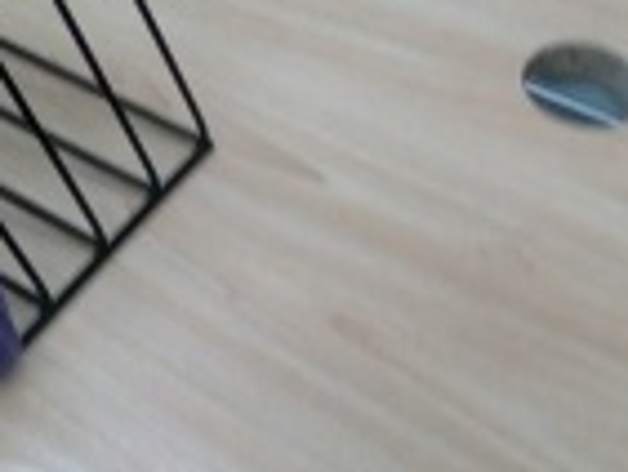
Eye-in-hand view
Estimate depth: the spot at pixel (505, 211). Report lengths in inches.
14.5 in
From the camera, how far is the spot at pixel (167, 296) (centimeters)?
33.6 cm
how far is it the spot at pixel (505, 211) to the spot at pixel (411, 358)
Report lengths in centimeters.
7.5 cm
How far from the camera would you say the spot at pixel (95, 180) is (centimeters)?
36.5 cm
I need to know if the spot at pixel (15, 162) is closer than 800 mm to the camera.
yes
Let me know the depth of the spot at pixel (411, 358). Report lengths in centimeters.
32.6 cm
